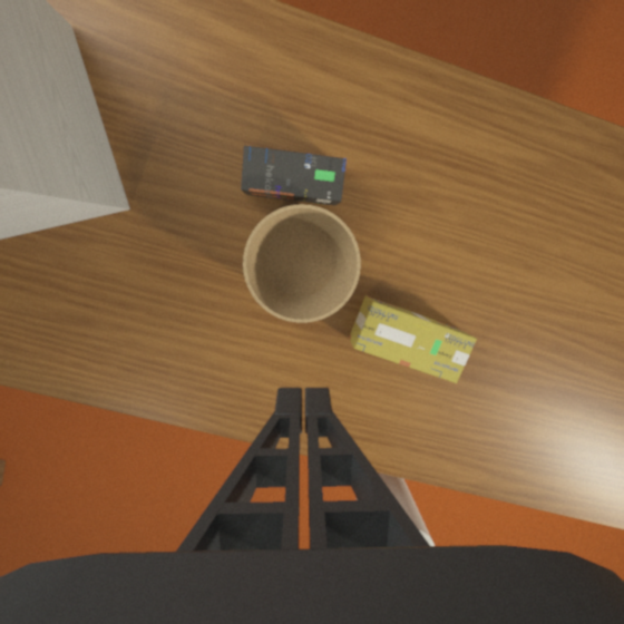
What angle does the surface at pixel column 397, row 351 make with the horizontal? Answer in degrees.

0 degrees

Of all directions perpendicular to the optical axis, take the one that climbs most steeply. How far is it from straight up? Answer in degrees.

78 degrees

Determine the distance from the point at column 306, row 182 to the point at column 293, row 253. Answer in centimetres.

8.9 cm

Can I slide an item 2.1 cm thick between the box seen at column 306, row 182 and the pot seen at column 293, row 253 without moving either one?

No

